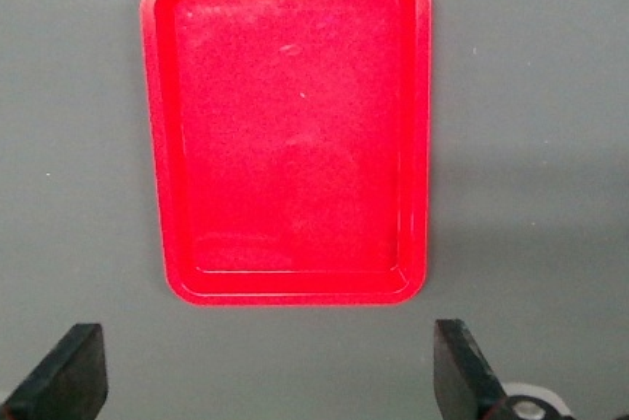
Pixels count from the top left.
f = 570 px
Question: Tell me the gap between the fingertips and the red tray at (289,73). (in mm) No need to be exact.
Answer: 410 mm, roughly.

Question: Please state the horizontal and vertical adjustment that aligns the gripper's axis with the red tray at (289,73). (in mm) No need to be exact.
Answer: Shift 8 mm to the left and 97 mm up.

